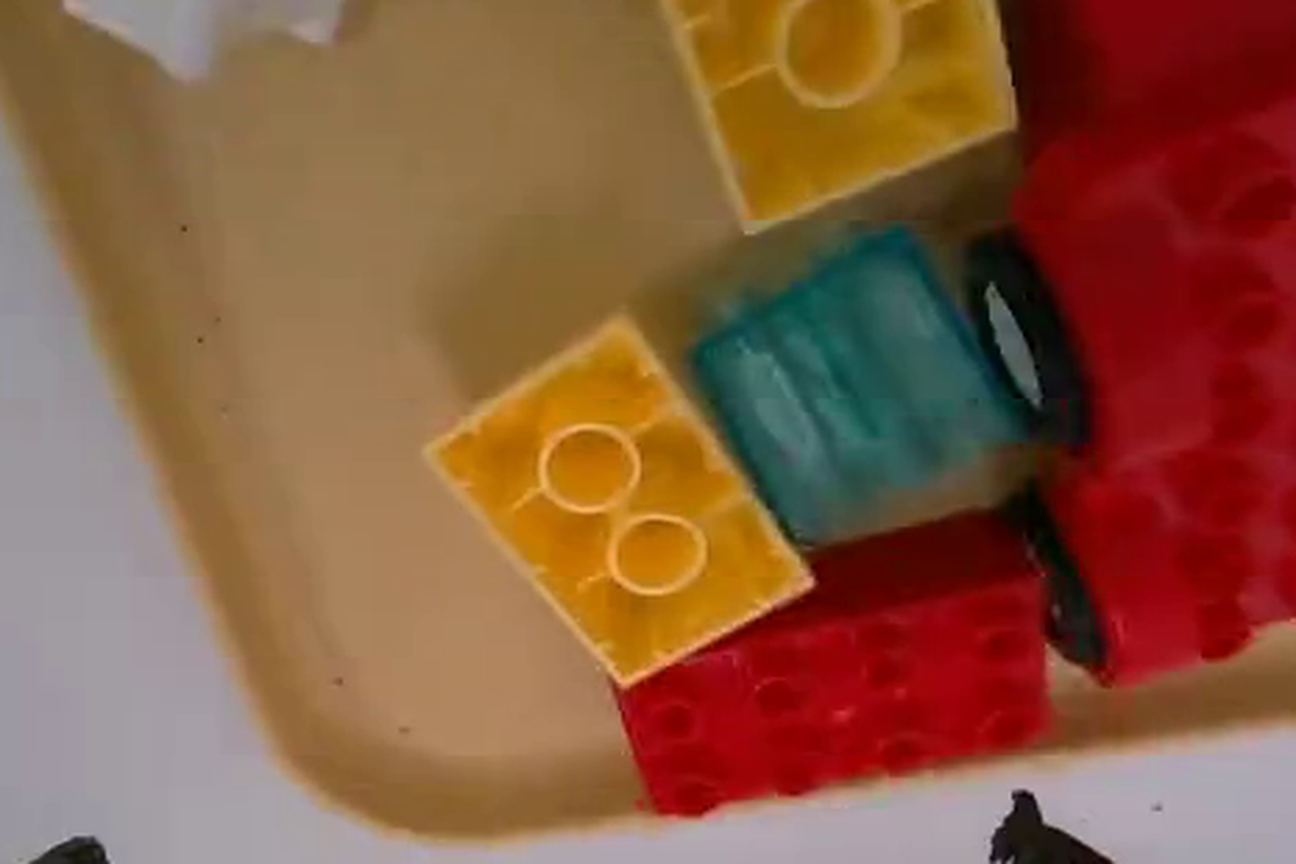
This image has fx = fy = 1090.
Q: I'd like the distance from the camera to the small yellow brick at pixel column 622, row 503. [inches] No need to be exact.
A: 6in.
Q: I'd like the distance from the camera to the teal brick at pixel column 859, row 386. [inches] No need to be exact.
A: 6in.
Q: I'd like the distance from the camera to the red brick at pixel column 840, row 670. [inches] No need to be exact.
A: 6in.
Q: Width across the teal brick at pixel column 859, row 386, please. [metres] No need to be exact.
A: 0.03m.
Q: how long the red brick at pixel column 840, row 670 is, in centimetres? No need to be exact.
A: 6cm.
